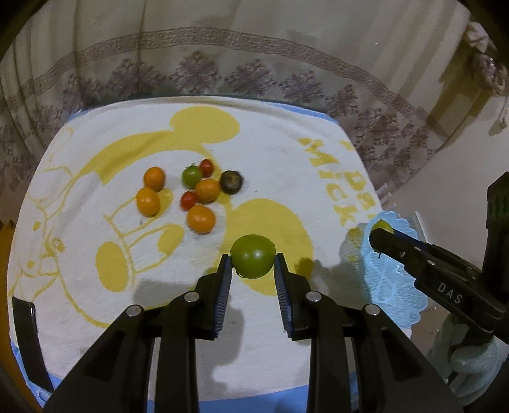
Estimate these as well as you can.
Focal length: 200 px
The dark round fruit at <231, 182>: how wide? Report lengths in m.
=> 0.038
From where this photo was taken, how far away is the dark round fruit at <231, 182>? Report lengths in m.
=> 0.303
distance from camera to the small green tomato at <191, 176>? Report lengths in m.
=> 0.287
